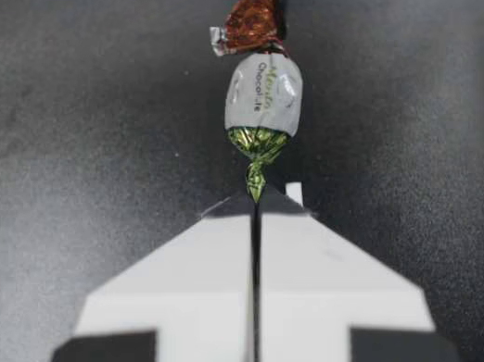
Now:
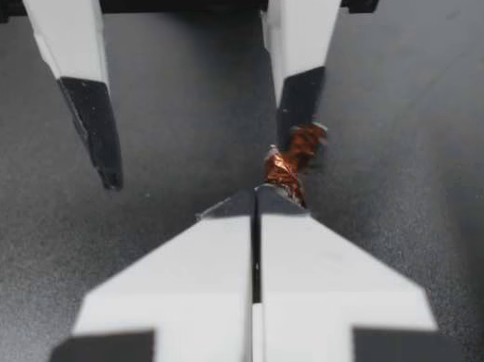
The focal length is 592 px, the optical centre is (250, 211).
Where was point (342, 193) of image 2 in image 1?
[382, 77]
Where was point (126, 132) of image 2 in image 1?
[163, 6]
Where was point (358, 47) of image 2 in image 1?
out of view
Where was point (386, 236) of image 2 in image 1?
[423, 123]
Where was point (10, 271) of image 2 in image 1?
[55, 144]
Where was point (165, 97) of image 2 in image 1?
out of view
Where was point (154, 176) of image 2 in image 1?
[193, 53]
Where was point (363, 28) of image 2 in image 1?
out of view
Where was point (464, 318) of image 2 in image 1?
out of view
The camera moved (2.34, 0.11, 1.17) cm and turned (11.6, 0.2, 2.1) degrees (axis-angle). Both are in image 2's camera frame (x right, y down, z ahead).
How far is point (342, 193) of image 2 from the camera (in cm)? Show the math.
Match in image 1: (382, 77)
Lens distortion: small
Corrected for the turn = (382, 77) rotated by (-11.6, -0.2, -2.1) degrees = (374, 195)
Shift in x = 374 − 342 = 32 px
Pixels from centre = 374 − 250 = 124 px
Depth = (focal length × move right − pixels from centre × move ahead) ÷ shift = (592 × 2.34 − 124 × 1.17) ÷ 32 = (1385.28 − 145.08) ÷ 32 = 1240.2 ÷ 32 = 38.8 cm
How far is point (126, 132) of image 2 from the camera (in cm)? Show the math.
Match in image 1: (163, 6)
Lens distortion: small
Corrected for the turn = (163, 6) rotated by (-11.6, -0.2, -2.1) degrees = (160, 136)
Shift in x = 160 − 126 = 34 px
Pixels from centre = 160 − 250 = -90 px
Depth = (focal length × move right − pixels from centre × move ahead) ÷ shift = (592 × 2.34 − (-90) × 1.17) ÷ 34 = (1385.28 − (-105.3)) ÷ 34 = 1490.58 ÷ 34 = 43.8 cm
